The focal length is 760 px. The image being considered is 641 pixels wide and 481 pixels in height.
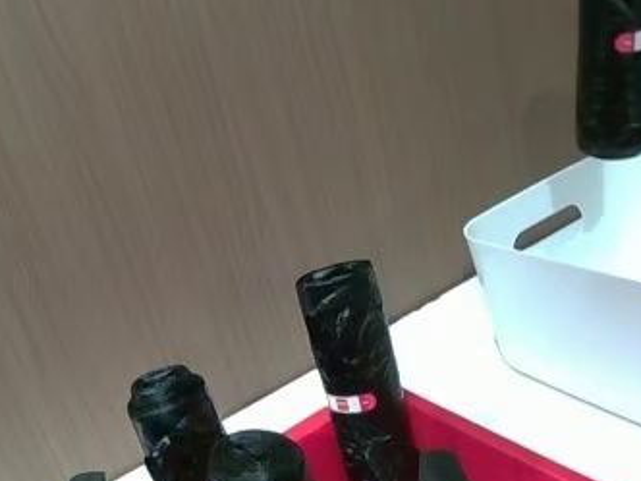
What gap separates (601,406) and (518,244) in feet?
0.795

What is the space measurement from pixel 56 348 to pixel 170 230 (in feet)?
0.401

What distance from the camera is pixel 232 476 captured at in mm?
292

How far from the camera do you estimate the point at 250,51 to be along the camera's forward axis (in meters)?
0.586

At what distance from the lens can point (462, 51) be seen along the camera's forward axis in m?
0.699

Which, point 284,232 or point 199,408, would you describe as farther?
point 284,232

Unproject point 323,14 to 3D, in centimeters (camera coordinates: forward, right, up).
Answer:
(61.5, 0.1, 18.2)

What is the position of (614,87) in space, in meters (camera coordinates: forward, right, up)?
(0.419, 0.154, 0.081)

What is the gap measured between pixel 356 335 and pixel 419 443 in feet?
0.307

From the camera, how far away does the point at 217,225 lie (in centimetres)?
59.8

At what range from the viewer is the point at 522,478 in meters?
0.413

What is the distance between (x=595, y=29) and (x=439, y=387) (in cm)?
30.7

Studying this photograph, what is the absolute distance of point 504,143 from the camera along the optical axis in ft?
2.456

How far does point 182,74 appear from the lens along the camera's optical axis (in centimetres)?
55.9

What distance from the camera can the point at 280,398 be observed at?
0.650 meters

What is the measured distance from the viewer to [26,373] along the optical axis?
53.4 cm

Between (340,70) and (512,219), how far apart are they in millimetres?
182

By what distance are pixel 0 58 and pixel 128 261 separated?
0.562 feet

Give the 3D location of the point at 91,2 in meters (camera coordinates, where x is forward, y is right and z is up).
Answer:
(0.513, -0.159, 0.165)

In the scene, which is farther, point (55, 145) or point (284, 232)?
point (284, 232)

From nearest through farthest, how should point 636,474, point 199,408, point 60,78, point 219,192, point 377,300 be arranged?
point 199,408, point 377,300, point 636,474, point 60,78, point 219,192

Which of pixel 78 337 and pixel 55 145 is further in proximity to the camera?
pixel 78 337

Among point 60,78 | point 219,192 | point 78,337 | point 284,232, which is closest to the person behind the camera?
point 60,78
